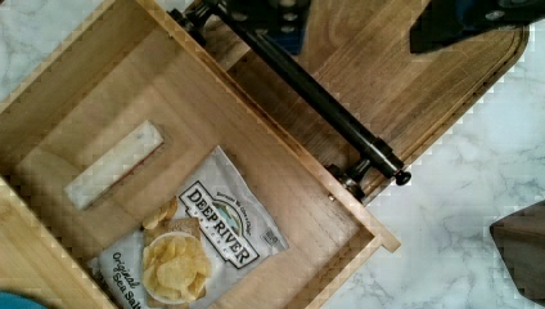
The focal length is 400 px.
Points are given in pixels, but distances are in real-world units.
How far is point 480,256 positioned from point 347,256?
16.7 centimetres

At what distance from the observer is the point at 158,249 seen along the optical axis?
0.399m

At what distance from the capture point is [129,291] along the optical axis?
38.9 cm

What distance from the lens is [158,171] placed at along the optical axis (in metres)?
0.448

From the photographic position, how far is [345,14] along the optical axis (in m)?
0.463

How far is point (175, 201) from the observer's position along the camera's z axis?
409 millimetres

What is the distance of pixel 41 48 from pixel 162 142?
0.725 feet

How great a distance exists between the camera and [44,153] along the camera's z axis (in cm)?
45.8

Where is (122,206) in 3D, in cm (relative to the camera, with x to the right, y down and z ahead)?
(-17.5, 6.3, 44.7)

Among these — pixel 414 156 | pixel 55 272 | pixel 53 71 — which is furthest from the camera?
pixel 414 156

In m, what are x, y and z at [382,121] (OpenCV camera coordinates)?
(0.117, -0.032, 0.448)

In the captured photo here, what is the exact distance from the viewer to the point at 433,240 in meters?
0.444

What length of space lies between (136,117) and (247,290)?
0.230 metres

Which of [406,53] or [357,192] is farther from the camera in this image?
[406,53]

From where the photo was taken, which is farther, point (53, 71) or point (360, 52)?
point (360, 52)

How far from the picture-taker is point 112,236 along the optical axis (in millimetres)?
444

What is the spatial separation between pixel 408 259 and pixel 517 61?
25.1 cm

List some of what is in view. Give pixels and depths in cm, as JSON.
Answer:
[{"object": "chip bag", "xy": [205, 245], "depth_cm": 39.7}, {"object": "pale wrapped bar", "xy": [116, 165], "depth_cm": 41.4}]
